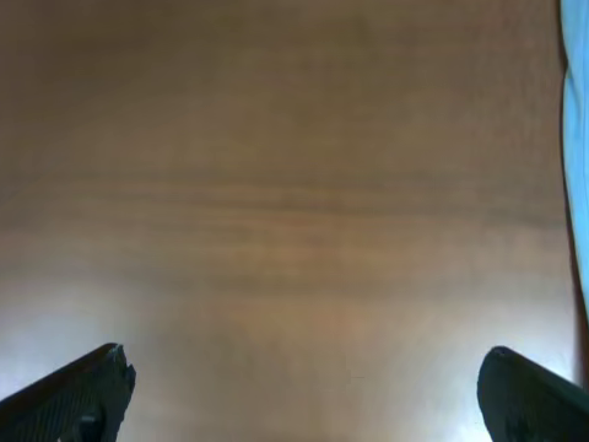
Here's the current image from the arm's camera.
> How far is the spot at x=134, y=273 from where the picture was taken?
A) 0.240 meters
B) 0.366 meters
B)
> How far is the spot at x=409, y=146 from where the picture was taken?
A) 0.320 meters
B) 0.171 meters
A)
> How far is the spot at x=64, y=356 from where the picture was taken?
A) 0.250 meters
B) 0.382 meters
B)
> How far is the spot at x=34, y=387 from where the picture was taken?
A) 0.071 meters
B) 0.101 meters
A)
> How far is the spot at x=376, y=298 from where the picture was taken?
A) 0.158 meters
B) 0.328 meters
B)
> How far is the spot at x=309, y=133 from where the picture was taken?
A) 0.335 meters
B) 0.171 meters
A)
